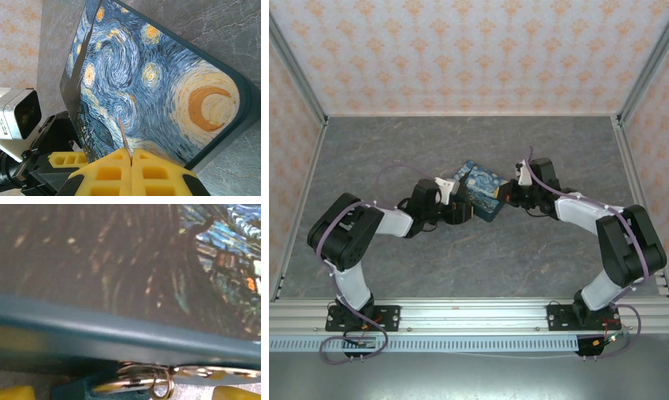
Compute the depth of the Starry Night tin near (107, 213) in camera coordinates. around 45 millimetres
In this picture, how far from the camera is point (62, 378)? around 112 millimetres
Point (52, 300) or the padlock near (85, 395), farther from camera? the padlock near (85, 395)
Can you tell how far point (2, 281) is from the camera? around 33 millimetres
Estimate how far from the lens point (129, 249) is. around 45 millimetres
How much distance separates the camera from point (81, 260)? around 40 millimetres
